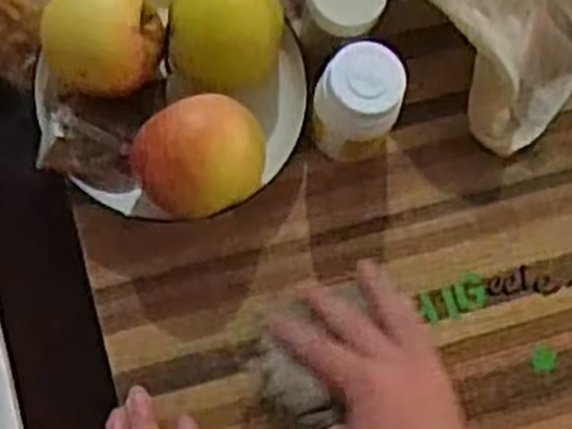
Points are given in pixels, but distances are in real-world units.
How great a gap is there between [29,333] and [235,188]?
7.54 inches

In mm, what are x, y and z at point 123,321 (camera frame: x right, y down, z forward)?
(-105, 69, 609)

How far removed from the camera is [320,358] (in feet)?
1.837

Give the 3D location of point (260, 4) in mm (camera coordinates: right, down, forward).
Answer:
(-15, -129, 583)

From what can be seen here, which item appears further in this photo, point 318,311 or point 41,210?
point 41,210

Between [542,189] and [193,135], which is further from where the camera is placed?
[542,189]

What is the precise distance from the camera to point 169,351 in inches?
23.88

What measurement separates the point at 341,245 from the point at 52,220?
7.62 inches

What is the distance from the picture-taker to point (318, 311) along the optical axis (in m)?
0.579

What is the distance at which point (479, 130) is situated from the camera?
0.645 meters

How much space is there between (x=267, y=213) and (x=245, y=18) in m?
0.131

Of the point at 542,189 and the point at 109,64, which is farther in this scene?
the point at 542,189

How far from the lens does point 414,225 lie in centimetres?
63.7

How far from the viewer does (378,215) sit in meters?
0.636

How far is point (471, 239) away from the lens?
63.9cm

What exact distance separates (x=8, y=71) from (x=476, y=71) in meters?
0.312

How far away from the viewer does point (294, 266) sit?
24.58 inches

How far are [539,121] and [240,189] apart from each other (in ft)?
0.745

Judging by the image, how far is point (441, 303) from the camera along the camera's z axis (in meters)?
0.626

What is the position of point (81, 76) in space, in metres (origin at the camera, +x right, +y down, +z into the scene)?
(-0.122, -0.083, 0.573)

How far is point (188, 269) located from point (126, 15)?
0.544 feet
